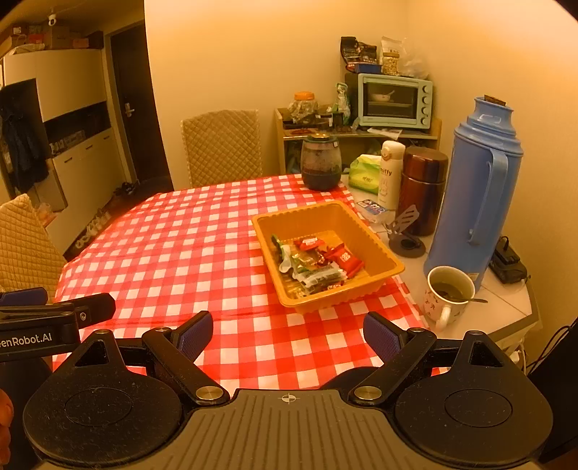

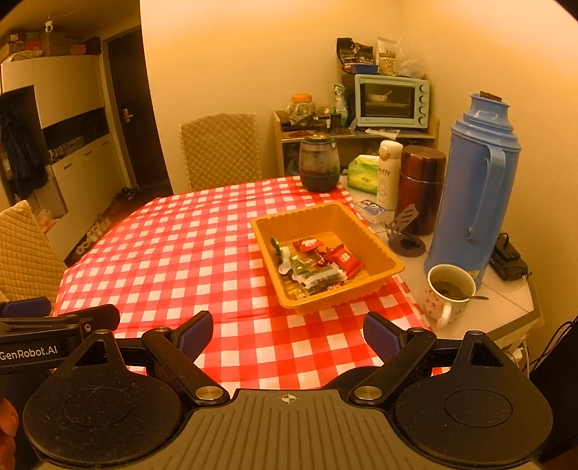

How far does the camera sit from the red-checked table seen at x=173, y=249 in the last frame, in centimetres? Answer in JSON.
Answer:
{"estimate_cm": 62.9}
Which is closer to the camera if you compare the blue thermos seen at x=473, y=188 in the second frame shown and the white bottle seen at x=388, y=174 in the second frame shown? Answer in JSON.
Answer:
{"estimate": "blue thermos"}
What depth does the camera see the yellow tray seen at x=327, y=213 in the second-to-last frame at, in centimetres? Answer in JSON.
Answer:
{"estimate_cm": 61.8}
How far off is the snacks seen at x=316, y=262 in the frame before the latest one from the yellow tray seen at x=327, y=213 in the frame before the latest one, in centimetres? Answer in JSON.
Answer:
{"estimate_cm": 14.4}
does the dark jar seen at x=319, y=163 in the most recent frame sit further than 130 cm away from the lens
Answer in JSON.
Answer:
{"estimate": false}
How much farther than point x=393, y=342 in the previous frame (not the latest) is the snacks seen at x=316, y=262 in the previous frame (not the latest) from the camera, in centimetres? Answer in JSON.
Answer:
{"estimate_cm": 43.1}
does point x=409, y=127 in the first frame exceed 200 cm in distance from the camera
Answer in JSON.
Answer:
{"estimate": false}
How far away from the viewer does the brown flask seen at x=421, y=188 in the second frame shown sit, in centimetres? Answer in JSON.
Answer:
{"estimate_cm": 53.8}
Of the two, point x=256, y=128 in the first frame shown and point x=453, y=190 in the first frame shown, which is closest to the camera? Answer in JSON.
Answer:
{"estimate": "point x=453, y=190 in the first frame shown"}
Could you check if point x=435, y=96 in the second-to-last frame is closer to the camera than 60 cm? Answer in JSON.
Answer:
{"estimate": false}
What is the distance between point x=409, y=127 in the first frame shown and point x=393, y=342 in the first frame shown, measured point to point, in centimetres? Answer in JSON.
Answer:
{"estimate_cm": 153.5}
